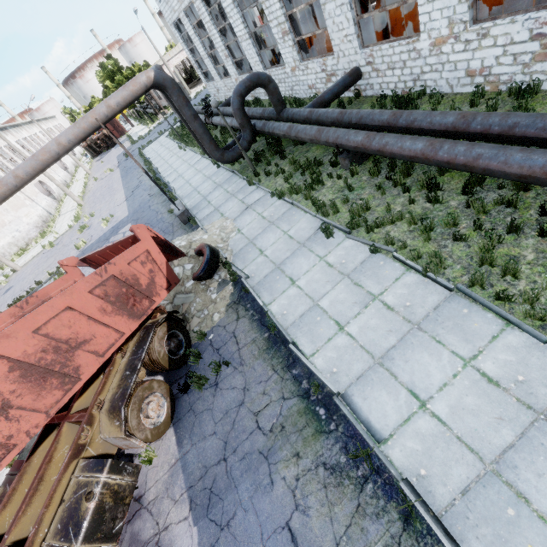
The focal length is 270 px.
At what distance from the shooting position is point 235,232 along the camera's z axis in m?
10.4

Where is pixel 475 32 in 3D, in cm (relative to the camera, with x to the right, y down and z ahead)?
(578, -690, 782)

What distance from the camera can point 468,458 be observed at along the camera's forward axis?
3793 mm

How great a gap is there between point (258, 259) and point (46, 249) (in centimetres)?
2418

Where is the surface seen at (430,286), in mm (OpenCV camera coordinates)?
(3192, 270, 5566)

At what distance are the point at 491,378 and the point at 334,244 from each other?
4.51 metres

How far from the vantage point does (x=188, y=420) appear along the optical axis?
6.32 meters

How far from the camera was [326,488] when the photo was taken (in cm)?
433

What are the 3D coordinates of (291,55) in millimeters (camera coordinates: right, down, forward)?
(993, -11802, 14781)

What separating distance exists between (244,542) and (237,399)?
2.28m

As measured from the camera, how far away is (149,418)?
6.02 meters

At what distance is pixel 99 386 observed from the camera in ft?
19.1

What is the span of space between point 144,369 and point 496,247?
8309 mm

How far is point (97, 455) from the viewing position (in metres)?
5.44

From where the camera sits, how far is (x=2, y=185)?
9617 millimetres

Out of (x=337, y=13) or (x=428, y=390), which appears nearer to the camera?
(x=428, y=390)

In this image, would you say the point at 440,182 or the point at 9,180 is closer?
the point at 440,182

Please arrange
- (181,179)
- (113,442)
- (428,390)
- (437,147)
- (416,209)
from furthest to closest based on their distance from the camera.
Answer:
(181,179) → (416,209) → (437,147) → (113,442) → (428,390)

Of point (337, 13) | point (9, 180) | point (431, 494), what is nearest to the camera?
point (431, 494)

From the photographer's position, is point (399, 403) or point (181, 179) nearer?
point (399, 403)

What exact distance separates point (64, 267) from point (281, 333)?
21.5 feet

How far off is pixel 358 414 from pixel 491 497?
1.85 m

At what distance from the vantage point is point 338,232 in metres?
7.82
